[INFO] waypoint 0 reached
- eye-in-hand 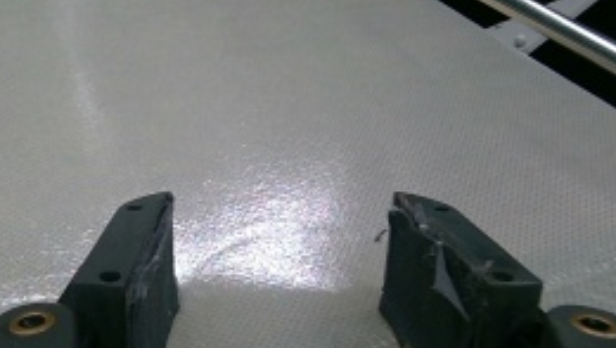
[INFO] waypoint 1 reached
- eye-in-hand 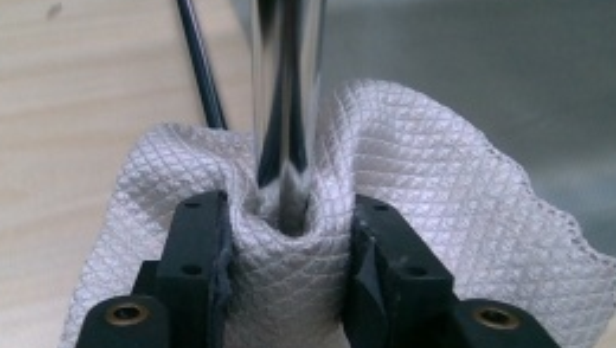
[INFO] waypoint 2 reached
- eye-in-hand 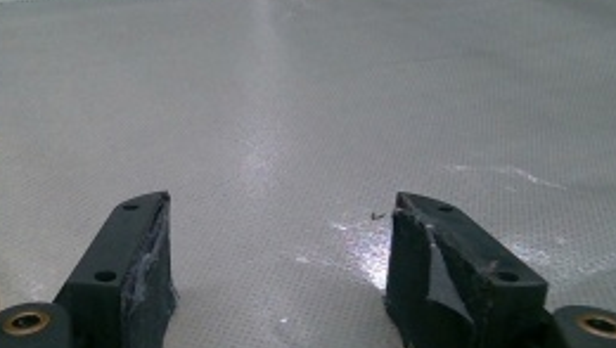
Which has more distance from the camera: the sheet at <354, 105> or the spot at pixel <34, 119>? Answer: the sheet at <354, 105>
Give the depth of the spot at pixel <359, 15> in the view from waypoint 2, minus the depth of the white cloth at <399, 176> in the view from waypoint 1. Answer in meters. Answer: 0.124 m
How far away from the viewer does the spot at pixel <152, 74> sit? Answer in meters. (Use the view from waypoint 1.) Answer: approx. 0.240 m
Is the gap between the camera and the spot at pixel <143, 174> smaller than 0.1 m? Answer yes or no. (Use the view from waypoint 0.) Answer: no
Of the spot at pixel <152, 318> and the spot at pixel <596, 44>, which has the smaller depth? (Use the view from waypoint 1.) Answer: the spot at pixel <152, 318>
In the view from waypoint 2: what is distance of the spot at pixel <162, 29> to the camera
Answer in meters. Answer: approx. 0.229 m
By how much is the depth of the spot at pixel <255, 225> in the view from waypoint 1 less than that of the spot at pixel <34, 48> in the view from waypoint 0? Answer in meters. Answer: 0.161 m
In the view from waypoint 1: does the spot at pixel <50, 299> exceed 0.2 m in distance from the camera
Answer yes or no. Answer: no
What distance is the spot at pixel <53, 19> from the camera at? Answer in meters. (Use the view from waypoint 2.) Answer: approx. 0.222 m
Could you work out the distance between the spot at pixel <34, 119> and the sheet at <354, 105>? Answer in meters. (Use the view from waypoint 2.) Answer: approx. 0.115 m
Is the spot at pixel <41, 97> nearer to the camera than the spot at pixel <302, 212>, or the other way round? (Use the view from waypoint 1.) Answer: the spot at pixel <302, 212>
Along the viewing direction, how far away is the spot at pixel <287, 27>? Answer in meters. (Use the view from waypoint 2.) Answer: approx. 0.248 m
